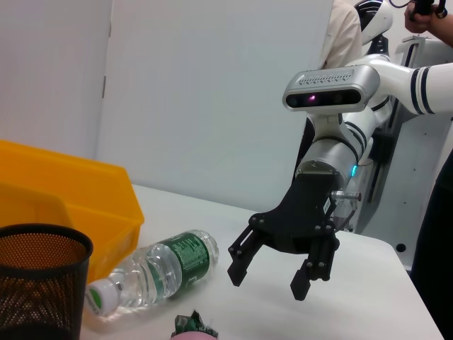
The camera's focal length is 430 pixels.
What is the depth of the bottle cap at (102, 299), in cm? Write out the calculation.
Actual span ≈ 3.2 cm
Endpoints: (102, 279), (102, 315)
Apparent span = 315 − 279 = 36 px
Distance = focal length × actual span ÷ apparent span = 430 × 3.2 ÷ 36 = 38.2 cm
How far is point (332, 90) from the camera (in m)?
0.452
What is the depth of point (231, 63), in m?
0.802
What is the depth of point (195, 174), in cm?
86.0
